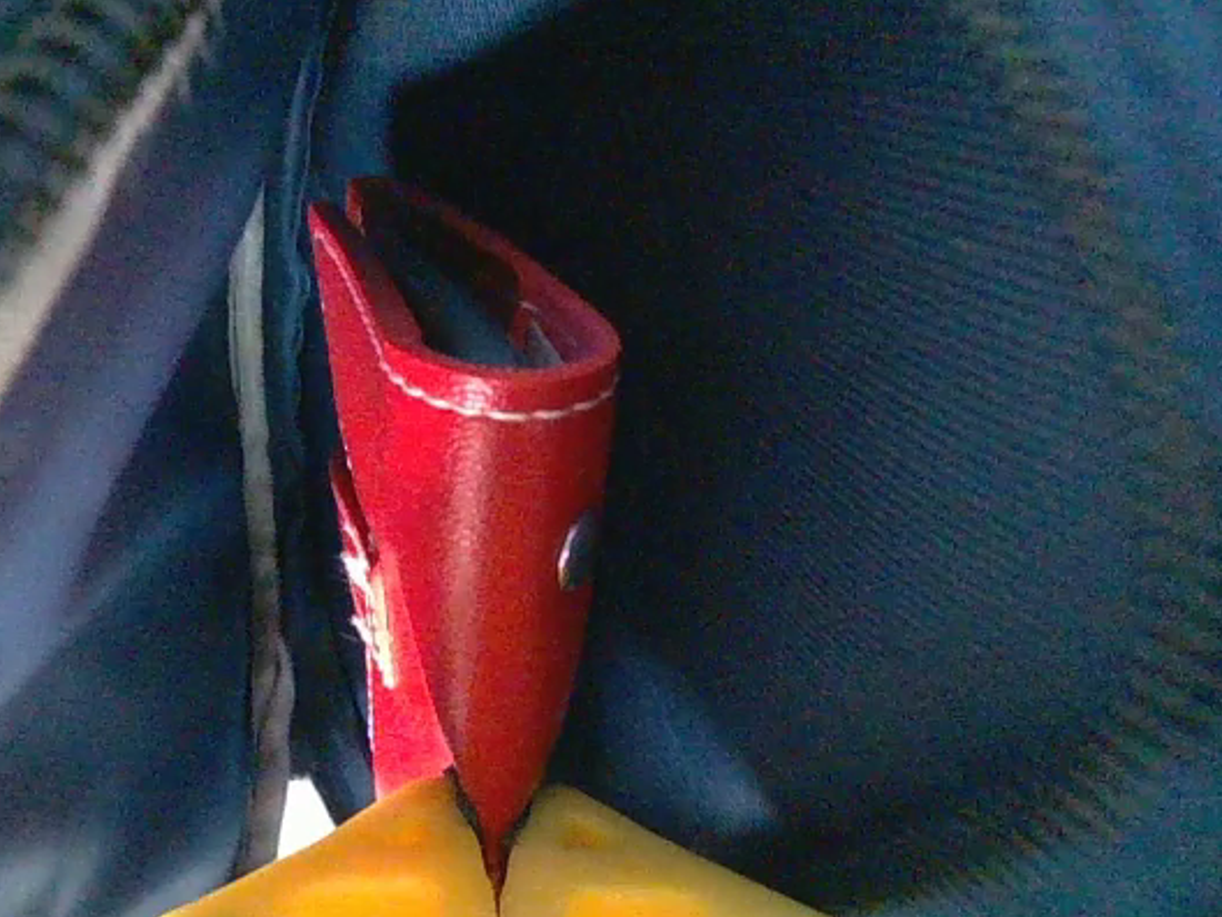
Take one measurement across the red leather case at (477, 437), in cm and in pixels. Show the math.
Actual span ~ 5.8 cm
Edges: (457, 214), (512, 825)
Span in the image = sqrt((512 - 457)**2 + (825 - 214)**2) = 613 px
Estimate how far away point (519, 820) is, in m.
0.08
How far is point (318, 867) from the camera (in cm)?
7.3
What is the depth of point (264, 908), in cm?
6.7
